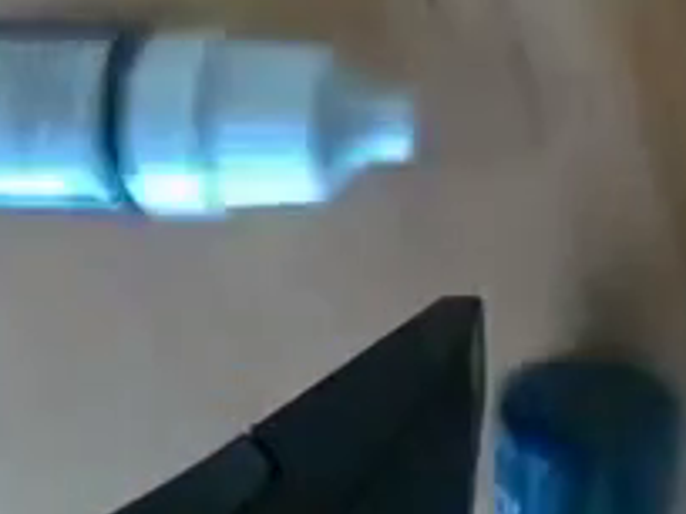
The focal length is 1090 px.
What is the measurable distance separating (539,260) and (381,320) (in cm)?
1.9

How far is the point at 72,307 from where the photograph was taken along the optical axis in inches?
5.21

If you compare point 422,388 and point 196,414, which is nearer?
point 422,388

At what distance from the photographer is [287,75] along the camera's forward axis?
0.105m

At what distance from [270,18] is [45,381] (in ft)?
0.163

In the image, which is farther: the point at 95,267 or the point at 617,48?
the point at 95,267

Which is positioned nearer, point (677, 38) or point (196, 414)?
point (677, 38)

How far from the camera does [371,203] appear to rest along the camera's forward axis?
0.396 feet

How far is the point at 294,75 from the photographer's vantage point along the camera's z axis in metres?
0.105

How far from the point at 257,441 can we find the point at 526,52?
53mm

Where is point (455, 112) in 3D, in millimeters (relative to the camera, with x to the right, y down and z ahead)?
(12, -15, 115)

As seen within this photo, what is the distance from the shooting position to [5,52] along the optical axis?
0.348 ft

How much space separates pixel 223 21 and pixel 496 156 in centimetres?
3.2

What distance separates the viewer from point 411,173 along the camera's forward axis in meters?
0.119

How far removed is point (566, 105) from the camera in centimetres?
11.2

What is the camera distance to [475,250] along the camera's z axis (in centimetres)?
11.9

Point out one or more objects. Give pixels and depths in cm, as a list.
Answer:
- white-capped pale bottle (132, 119): 10.5 cm
- small dark-blue bottle (583, 498): 10.9 cm

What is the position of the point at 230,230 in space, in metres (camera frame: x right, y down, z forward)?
(-0.012, -0.003, 0.125)
